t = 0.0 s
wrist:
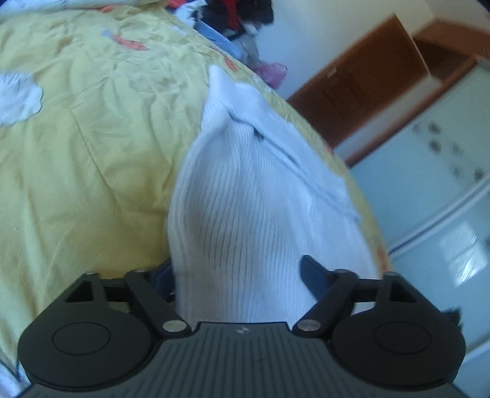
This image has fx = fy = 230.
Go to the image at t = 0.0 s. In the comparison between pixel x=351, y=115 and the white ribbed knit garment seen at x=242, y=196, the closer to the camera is the white ribbed knit garment seen at x=242, y=196.
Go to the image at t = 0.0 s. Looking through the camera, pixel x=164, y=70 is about 28.5 centimeters away.
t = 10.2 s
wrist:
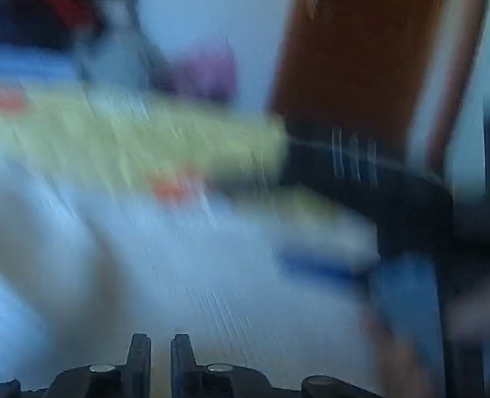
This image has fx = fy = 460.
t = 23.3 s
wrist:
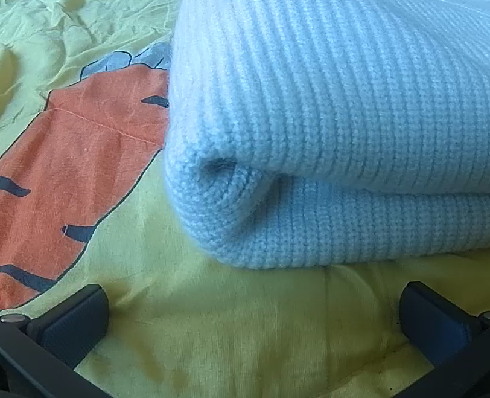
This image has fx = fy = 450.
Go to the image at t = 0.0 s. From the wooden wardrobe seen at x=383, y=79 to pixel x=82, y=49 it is 286.0 centimeters.
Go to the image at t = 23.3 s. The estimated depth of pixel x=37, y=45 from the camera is 31.1 centimeters.
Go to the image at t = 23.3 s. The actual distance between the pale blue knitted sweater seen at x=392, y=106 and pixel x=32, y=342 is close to 11.3 centimeters.
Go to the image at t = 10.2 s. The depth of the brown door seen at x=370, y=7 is 233.6 centimeters.
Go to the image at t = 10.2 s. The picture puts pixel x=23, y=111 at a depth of 51.7 centimeters.
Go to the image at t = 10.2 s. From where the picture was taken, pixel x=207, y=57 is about 207.9 centimeters away.
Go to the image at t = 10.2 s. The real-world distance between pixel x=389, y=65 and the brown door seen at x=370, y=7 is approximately 34.1 centimeters.
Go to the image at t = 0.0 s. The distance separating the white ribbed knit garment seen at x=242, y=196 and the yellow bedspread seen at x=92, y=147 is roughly 13.8 centimeters.
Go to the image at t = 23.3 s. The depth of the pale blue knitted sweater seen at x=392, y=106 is 12.7 centimeters.
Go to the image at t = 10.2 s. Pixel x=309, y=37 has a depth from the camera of 235.0 centimeters.
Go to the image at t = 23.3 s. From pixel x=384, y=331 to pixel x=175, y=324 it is 6.8 centimeters.
